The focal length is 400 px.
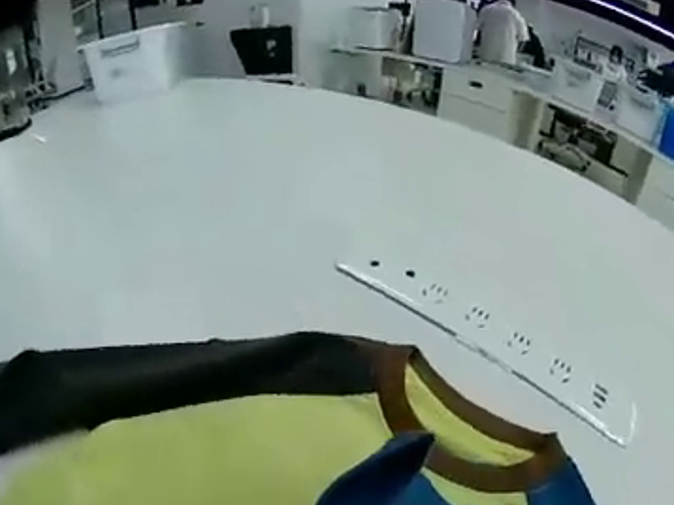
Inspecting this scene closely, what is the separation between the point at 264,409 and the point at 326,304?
0.370ft

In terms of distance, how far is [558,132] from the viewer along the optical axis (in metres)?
3.67

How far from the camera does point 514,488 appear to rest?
0.19m

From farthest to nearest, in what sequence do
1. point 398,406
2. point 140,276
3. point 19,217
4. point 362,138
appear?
point 362,138
point 19,217
point 140,276
point 398,406

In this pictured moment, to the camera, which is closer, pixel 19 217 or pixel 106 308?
pixel 106 308

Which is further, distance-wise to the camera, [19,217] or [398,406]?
[19,217]

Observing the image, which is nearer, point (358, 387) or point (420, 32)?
point (358, 387)

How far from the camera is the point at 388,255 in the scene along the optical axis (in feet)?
1.26

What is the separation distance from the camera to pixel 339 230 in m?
0.42

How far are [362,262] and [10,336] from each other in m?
0.34

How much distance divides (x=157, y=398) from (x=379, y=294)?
0.20m

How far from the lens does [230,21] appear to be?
8.234 ft

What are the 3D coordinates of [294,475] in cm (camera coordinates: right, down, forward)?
(-2.2, 12.3, 19.5)

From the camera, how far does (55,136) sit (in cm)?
81.0

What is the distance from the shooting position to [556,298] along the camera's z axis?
1.169 feet

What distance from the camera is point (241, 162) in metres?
0.56

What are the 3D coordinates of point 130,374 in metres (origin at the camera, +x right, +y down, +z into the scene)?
(-0.141, 0.078, 0.236)

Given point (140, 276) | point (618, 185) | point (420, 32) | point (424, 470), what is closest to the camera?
point (424, 470)

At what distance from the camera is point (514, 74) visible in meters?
2.07

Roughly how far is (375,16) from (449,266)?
2.22 meters

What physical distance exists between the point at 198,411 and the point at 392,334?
15.4 cm

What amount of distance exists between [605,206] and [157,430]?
2.407ft

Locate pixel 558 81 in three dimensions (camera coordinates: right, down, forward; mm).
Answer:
(1105, -926, 1661)
